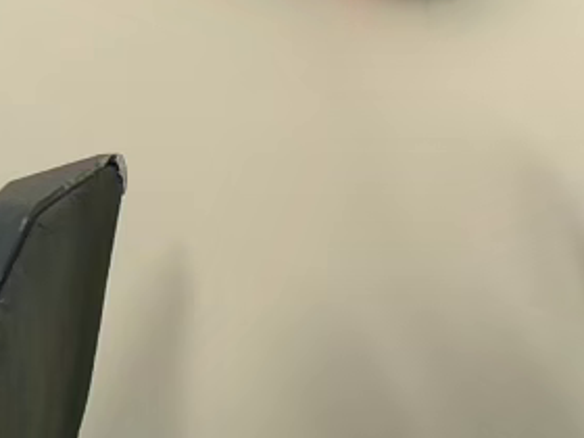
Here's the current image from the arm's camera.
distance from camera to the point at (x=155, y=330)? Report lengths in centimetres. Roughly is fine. 14
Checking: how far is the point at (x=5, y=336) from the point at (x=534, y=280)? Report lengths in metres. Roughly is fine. 0.09
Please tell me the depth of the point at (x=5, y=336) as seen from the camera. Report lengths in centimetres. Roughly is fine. 7
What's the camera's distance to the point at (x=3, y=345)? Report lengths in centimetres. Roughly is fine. 7
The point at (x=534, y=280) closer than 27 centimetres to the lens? yes
